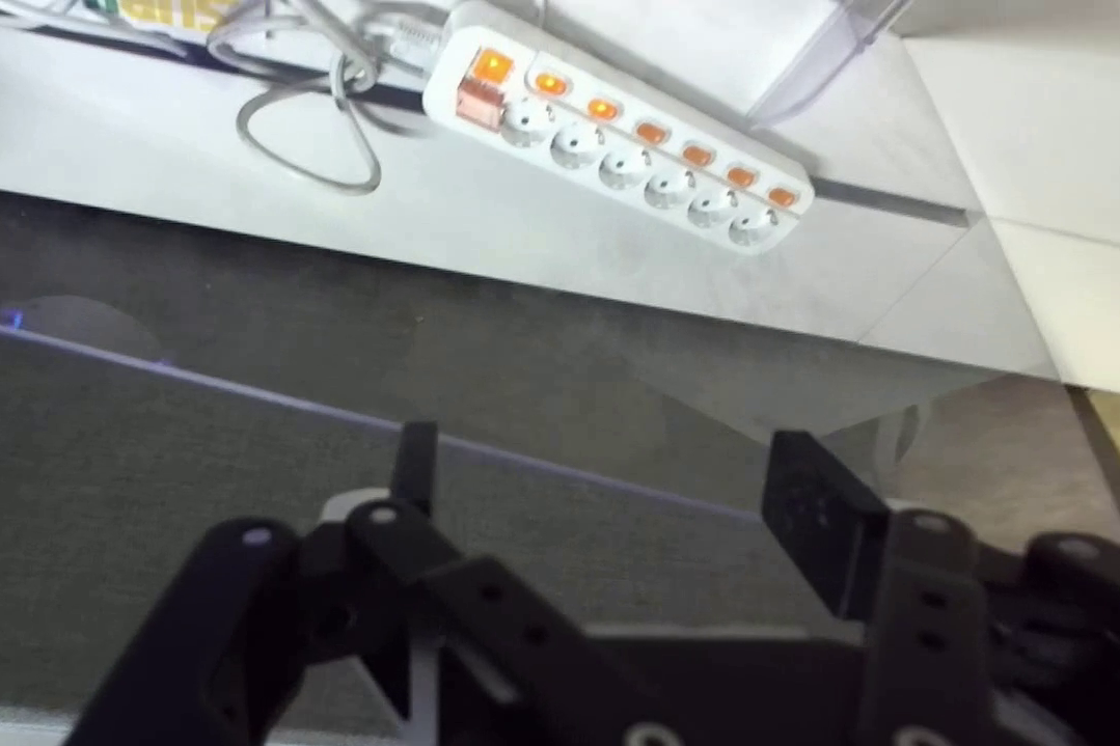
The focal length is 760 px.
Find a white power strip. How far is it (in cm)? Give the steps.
Location: (525, 91)
Opposite edges: (592, 189), (643, 84)
Size in pixels = sqrt((643 - 592)^2 + (189 - 84)^2) = 117 px
True size ≈ 8.1 cm
Depth = focal length * true size / size in pixels = 760 * 8.1 / 117 = 52.6 cm
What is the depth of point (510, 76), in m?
0.51
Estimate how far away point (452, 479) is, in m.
0.61
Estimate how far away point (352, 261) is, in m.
0.71
